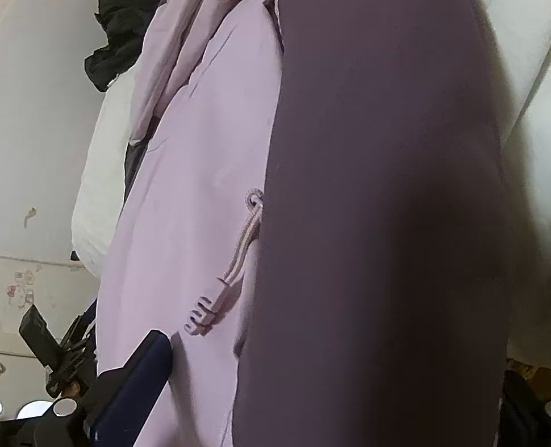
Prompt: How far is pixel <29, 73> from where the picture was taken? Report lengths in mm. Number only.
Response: 953

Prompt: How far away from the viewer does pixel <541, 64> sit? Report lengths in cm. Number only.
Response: 9.0

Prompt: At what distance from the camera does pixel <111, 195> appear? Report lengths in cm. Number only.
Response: 73.5

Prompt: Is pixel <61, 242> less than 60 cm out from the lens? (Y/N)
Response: N

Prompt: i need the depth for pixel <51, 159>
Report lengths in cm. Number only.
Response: 100.3

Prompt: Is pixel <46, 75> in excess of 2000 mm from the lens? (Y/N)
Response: N

